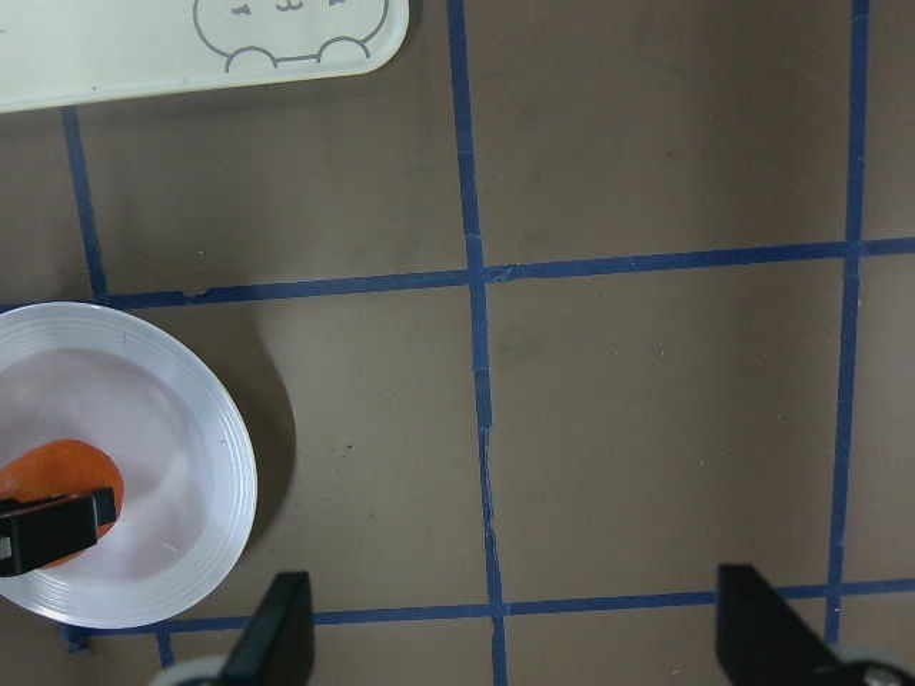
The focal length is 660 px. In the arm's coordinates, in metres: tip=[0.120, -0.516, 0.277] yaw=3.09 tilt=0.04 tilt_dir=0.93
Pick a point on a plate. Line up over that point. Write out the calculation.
Plate: at (90, 375)
Spot straight below the gripper: (488, 368)
Offset right in the image: about -0.259 m
Offset up in the image: about 0.003 m
Image right, in the arm's axes = (cos(yaw), sin(yaw)) = (cos(3.09), sin(3.09)) = (-0.999, 0.052)
Image up, in the arm's axes = (-sin(yaw), cos(yaw)) = (-0.052, -0.999)
Move = offset right * image right + offset up * image up = -0.259 * (-0.999, 0.052) + 0.003 * (-0.052, -0.999) = (0.259, -0.016) m
Target = tip + move = (0.120, -0.516) + (0.259, -0.016) = (0.379, -0.532) m
Distance to move = sqrt(0.259^2 + (-0.016)^2) = 0.259 m
Lined up before moving (within 0.02 m)? 0.259 >= 0.02, so no
